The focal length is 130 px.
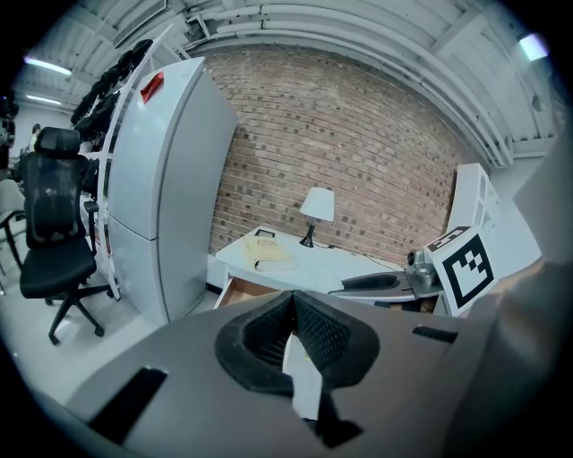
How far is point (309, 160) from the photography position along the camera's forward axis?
3.058 feet

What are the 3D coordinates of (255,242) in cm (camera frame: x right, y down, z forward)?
(-13.7, 6.2, 53.7)

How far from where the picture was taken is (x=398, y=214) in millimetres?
979

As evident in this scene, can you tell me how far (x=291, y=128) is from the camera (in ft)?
2.911

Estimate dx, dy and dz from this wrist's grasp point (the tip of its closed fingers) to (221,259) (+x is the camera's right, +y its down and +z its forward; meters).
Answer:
(-0.247, 0.060, 0.331)

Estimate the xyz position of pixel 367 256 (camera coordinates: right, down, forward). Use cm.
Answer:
(66.8, 24.6, 105.2)

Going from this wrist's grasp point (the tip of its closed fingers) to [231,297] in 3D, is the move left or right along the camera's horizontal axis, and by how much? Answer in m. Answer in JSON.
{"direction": "left", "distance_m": 0.276}

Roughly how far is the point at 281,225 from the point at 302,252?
355mm

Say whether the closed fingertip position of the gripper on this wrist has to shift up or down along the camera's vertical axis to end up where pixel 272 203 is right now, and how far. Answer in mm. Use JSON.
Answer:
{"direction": "up", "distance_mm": 236}

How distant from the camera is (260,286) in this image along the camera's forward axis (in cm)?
57.5

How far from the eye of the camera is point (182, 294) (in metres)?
0.750

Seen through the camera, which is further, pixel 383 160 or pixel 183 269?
pixel 383 160

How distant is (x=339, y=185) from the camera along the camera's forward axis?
37.80 inches

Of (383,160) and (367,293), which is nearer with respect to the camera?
(367,293)

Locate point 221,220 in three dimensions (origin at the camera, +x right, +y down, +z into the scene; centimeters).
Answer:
(-55.9, -5.9, 104.5)

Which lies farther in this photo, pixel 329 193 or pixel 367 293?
pixel 329 193

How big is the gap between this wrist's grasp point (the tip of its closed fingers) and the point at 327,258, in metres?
0.705

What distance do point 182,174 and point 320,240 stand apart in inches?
38.87

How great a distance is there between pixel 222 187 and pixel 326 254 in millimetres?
925

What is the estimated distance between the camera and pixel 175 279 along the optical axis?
67.0cm

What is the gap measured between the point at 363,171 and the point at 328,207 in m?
0.504

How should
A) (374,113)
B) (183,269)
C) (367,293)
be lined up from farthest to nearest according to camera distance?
(374,113), (183,269), (367,293)

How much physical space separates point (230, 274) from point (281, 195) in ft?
2.185

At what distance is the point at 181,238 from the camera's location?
0.668 metres

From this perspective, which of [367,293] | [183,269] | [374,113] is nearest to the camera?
[367,293]

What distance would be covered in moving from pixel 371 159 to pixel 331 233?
2.212 ft

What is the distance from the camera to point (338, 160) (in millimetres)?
922
